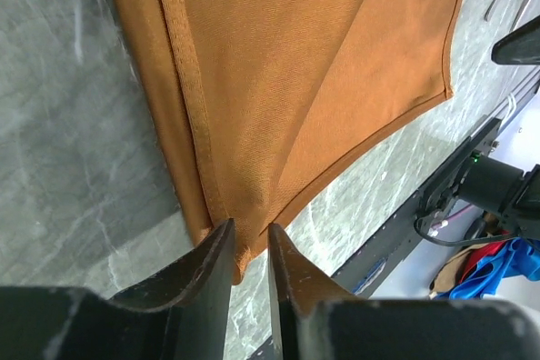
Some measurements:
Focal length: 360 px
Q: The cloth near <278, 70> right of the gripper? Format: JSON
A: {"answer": true}
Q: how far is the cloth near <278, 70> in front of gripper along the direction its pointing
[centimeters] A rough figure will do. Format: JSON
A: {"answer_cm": 5}
